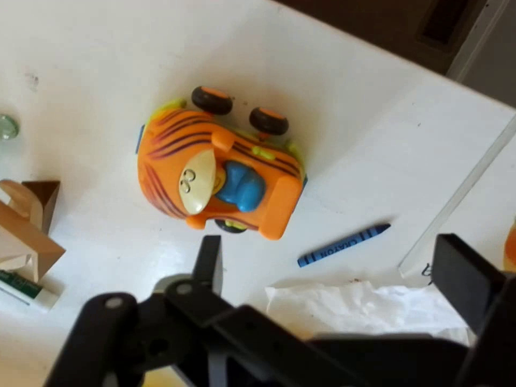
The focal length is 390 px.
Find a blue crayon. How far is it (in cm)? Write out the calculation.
Position in the image: (344, 245)
Edge pixels: (297, 263), (390, 224)
Apparent span = √((390 − 297)² + (263 − 224)²) = 101 px
True span ≈ 8.5 cm
Distance = focal length × true span / apparent span = 390 × 8.5 / 101 = 32.8 cm
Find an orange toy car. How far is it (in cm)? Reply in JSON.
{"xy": [221, 172], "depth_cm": 26.1}
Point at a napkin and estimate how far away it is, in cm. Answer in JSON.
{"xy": [360, 308], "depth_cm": 36.2}
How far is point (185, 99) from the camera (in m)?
0.290
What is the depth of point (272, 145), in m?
0.274
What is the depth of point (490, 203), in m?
0.322
